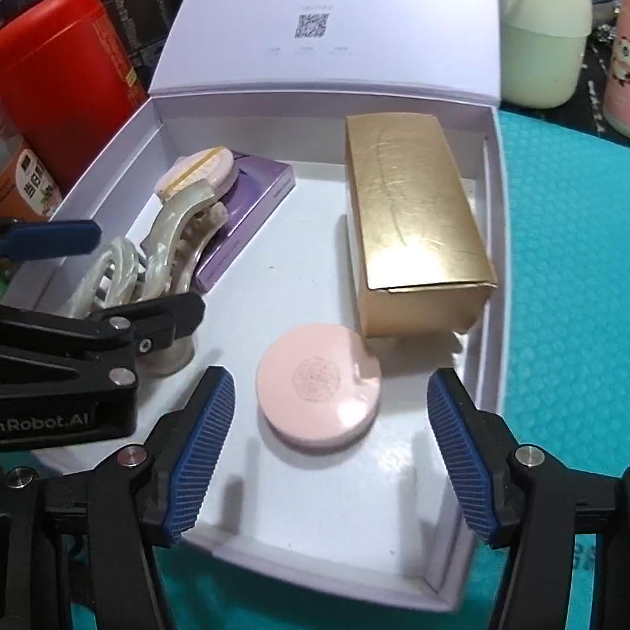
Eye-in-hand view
To reach the pink round case @ [318, 388] in this image, which way should the gold box @ [416, 232] go vertically?
=> down
Looking at the picture, would you say the pink round case @ [318, 388] is left or right of the gold box @ [416, 232]?
=> left
If the gripper fingers can only open to 3 centimetres, is the gold box @ [416, 232] too wide to fit between them? (Y/N)
=> Y
